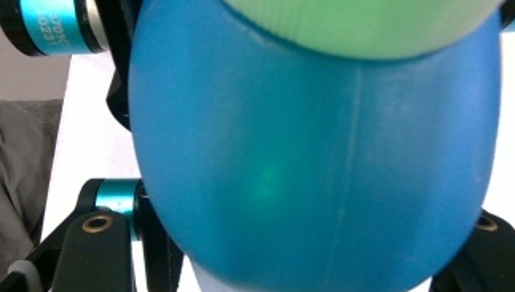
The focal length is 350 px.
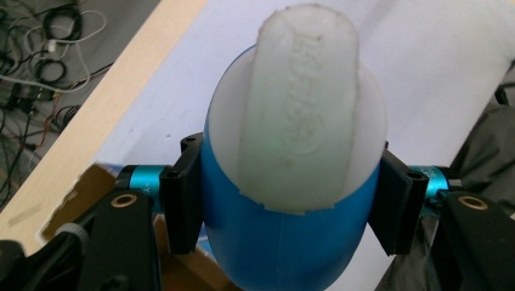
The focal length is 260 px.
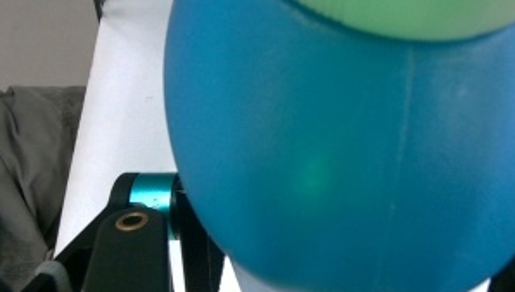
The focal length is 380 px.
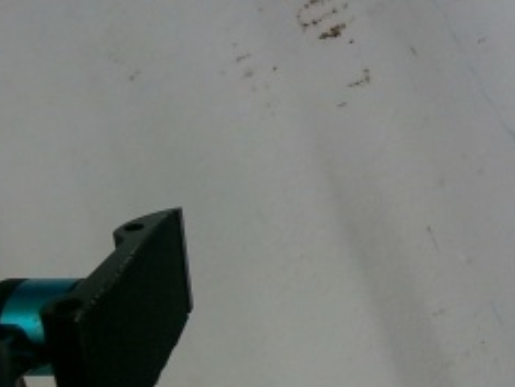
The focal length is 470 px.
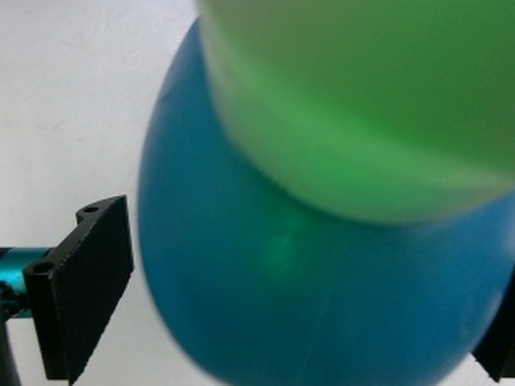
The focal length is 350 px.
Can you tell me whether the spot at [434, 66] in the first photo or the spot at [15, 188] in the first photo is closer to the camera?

the spot at [434, 66] in the first photo

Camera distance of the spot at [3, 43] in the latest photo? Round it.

24 cm

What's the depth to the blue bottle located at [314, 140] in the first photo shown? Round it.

4 cm

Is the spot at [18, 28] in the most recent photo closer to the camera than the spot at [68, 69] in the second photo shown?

yes

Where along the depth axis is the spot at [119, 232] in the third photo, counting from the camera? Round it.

7 cm

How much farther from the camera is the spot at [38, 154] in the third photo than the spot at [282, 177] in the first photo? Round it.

33 cm

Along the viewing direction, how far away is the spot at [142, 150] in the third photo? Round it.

35 cm

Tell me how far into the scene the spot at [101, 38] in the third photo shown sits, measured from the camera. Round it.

40 cm

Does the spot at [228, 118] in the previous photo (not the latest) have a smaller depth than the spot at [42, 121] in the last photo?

no

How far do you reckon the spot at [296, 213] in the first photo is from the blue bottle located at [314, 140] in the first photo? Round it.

1 cm

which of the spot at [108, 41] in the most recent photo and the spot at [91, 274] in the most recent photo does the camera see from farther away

the spot at [108, 41] in the most recent photo

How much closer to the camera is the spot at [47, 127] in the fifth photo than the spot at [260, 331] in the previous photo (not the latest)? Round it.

4 cm

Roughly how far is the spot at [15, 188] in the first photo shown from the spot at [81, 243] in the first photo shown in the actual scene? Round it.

36 cm

